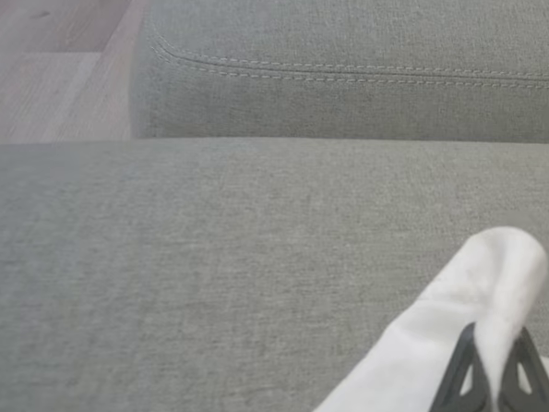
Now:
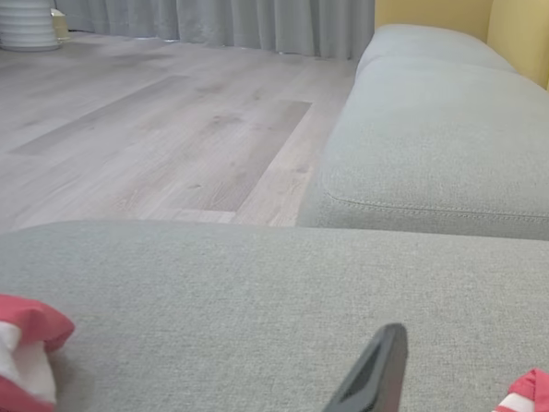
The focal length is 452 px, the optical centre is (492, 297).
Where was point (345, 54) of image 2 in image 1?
out of view
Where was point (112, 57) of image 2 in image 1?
out of view
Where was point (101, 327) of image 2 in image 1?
out of view
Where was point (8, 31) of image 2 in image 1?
out of view
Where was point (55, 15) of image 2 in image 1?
out of view
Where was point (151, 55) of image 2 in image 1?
out of view
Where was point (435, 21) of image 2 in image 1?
out of view
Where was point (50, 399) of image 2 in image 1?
out of view
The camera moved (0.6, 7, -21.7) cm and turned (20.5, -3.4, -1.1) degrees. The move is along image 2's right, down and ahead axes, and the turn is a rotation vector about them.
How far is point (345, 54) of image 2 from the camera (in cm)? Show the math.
Same point in image 1: out of view, so can't triangulate
Depth ≈ 325.1 cm
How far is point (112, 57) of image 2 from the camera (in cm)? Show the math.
Same point in image 1: out of view, so can't triangulate
Depth ≈ 235.6 cm
